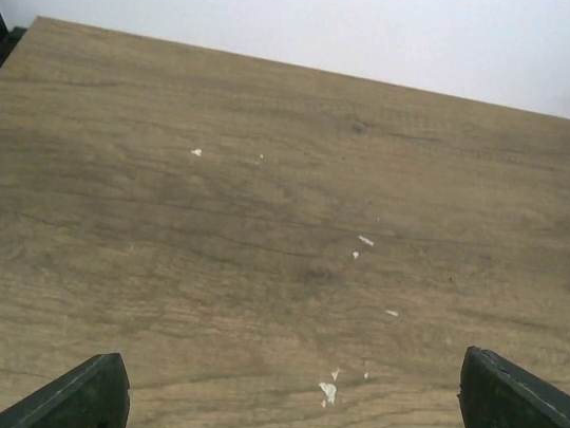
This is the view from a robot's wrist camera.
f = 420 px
Question: the depth at the surface at (x=12, y=403)?
Answer: 268mm

Question: the depth at the surface at (x=46, y=25)?
Answer: 475mm

Question: the depth at the surface at (x=268, y=53)?
Answer: 501mm

Question: the depth at the surface at (x=512, y=202)?
Answer: 441mm

Question: the depth at the surface at (x=284, y=389)?
Answer: 299mm

Question: the depth at the surface at (x=115, y=364)?
Answer: 89mm

Question: Depth reading at the surface at (x=416, y=164)?
Answer: 449mm

